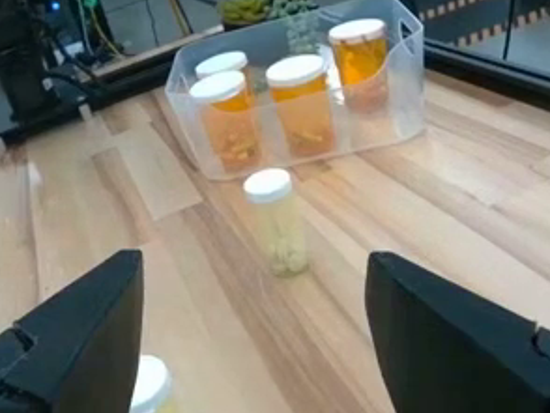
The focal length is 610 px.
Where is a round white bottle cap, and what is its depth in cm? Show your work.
Pixel: (219, 88)
Opposite edges: (191, 96), (244, 78)
Apparent size = √((244 - 191)² + (96 - 78)²) = 56 px
Physical size ≈ 4.5 cm
Depth = focal length · physical size / apparent size = 610 · 4.5 / 56 = 49.0 cm
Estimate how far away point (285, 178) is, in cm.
34.3
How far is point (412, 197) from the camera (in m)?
0.401
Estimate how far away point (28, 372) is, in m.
0.062
